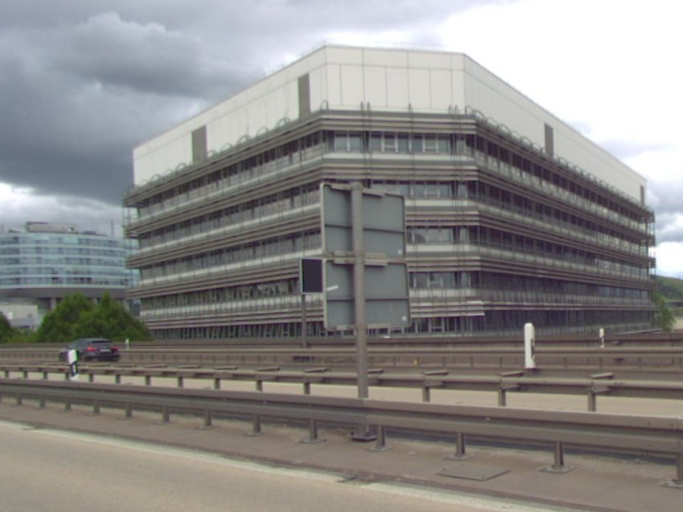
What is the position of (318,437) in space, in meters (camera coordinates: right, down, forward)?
(-0.29, 2.36, 10.48)

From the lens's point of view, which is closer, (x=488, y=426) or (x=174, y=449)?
(x=488, y=426)

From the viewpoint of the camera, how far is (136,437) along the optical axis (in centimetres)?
1232

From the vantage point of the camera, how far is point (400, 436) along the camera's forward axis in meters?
9.94

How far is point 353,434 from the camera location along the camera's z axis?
1052 centimetres

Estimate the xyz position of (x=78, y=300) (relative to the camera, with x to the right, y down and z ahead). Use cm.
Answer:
(-2496, 438, 8067)

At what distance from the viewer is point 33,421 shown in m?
15.5

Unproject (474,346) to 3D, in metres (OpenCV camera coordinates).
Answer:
(4.93, 3.20, 28.34)

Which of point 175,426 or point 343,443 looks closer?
point 343,443

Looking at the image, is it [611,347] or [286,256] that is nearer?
[611,347]

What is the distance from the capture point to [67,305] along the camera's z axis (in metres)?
80.0

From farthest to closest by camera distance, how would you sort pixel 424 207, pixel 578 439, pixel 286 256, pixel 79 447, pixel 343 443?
pixel 286 256 > pixel 424 207 > pixel 79 447 > pixel 343 443 > pixel 578 439

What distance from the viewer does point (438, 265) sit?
2944 inches

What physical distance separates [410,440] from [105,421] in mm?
6929

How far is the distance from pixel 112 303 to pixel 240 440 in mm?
66108

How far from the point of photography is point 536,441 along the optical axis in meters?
8.50

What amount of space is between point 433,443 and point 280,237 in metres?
70.6

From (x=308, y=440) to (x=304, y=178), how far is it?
68.6 metres

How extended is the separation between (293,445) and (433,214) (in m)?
65.9

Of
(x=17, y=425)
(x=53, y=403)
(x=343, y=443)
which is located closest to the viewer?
(x=343, y=443)

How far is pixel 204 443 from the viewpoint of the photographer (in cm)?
1110

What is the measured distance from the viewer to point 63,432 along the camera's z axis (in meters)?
14.2

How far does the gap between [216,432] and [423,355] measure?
17.4 meters
